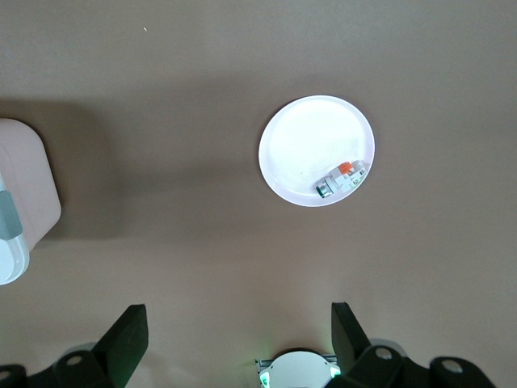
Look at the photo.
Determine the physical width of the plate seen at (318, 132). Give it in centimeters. 18.6 cm
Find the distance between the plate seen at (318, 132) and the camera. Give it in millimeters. 500 mm
